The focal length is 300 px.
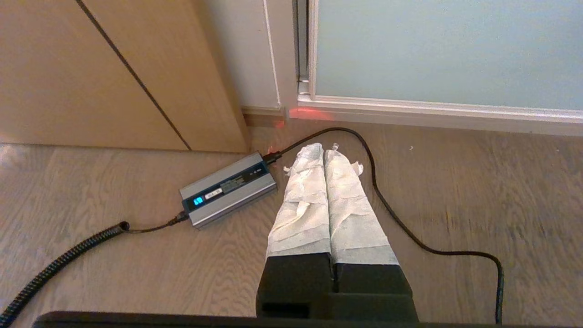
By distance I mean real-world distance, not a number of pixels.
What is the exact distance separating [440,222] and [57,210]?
1.021 meters

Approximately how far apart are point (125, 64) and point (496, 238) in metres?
0.897

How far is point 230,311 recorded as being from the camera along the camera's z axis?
0.674m

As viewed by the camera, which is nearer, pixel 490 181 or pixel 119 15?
pixel 119 15

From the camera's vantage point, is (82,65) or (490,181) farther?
(490,181)

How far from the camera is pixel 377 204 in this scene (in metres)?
0.757

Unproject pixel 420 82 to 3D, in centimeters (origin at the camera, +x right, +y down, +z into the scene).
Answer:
(31.8, -21.0, 72.2)

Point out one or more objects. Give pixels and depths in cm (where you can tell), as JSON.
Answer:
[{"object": "small silver box", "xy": [227, 189], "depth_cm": 74.6}, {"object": "black cable", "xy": [404, 227]}, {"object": "wooden floor", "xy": [478, 191], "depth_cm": 76.5}]

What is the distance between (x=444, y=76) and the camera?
0.692 meters

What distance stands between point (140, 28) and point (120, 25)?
3.1 cm

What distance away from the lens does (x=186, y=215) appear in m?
0.745

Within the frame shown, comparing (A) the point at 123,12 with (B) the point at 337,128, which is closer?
(A) the point at 123,12

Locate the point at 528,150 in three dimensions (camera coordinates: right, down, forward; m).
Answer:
(0.655, -0.050, 0.806)

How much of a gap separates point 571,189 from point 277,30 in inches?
32.98

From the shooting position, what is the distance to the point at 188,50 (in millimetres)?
490

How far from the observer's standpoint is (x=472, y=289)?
0.671m

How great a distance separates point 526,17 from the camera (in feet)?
1.765

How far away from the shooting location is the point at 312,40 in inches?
25.08
